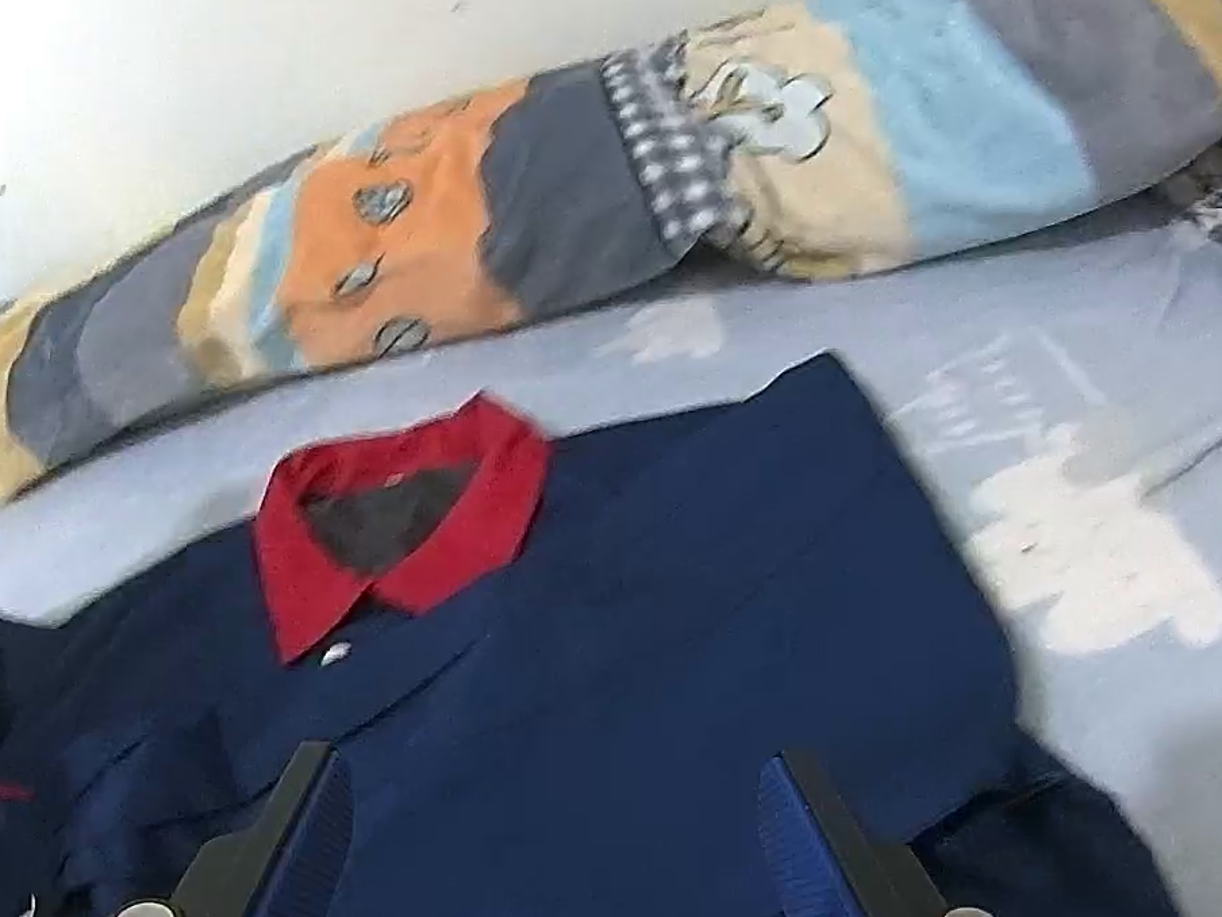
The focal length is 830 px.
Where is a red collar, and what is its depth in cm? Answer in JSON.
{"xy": [406, 518], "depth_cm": 43.7}
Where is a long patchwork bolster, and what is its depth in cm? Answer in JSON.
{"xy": [703, 152], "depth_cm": 48.4}
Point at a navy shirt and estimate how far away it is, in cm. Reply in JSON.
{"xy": [648, 679], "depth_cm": 29.8}
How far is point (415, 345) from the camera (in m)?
0.60
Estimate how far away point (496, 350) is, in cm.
57.7
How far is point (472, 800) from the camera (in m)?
0.28
